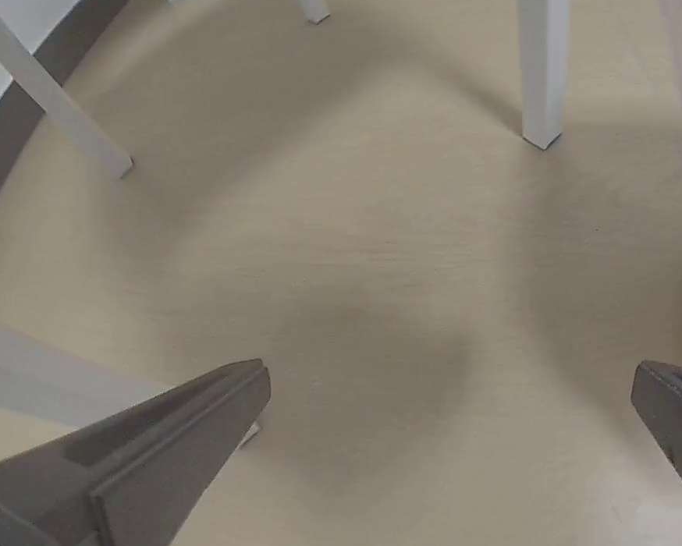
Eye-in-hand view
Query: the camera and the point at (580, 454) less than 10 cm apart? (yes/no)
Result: no
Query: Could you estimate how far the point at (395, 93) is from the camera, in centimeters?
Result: about 37.4 cm
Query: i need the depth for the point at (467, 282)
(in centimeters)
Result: about 27.6 cm
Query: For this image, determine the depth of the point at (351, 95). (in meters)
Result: about 0.395 m
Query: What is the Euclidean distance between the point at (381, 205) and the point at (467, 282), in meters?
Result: about 0.098 m
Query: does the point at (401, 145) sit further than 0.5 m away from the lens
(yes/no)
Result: no
